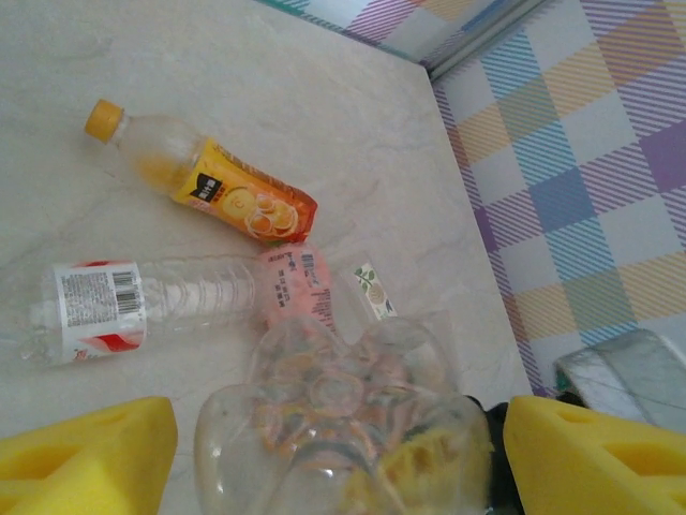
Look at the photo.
Depth estimate for point (509, 195), please. Answer: about 30.7 in
Depth estimate for the orange-capped juice bottle at pixel (230, 192), please. Answer: about 14.1 in
Depth estimate for point (180, 157), please. Answer: about 13.4 in
Depth estimate for point (271, 59), please. Answer: about 20.6 in
